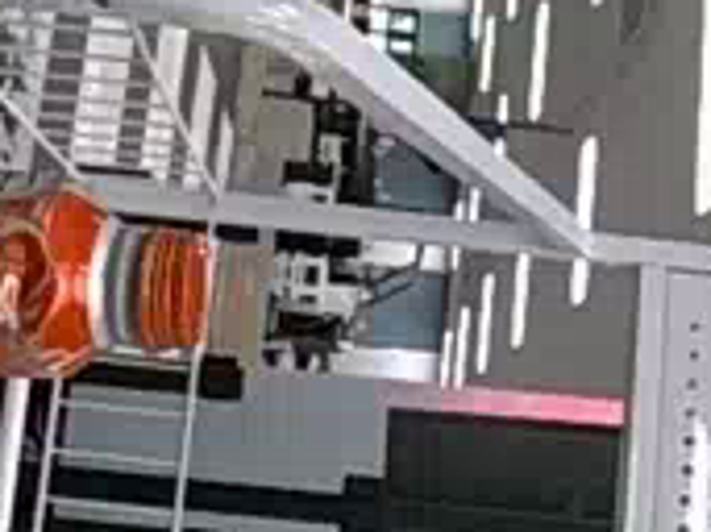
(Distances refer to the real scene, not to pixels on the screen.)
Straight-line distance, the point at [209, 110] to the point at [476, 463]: four hundred sixty-seven centimetres.
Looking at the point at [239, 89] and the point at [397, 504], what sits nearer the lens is the point at [397, 504].
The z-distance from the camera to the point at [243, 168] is seven hundred four centimetres.
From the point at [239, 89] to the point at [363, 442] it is four hundred eighty-eight centimetres.
